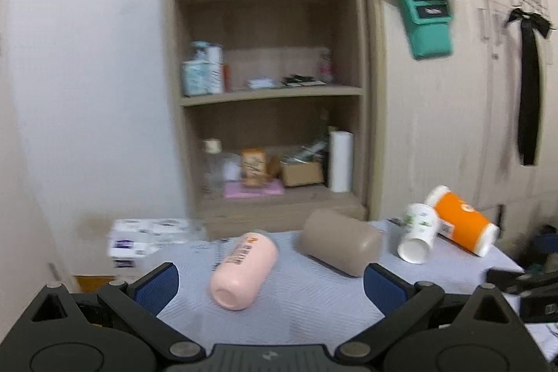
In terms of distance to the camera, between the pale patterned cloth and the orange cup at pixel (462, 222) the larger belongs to the orange cup.
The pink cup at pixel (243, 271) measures 6.2 cm across.
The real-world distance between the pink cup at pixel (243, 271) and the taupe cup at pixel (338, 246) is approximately 13.2 cm.
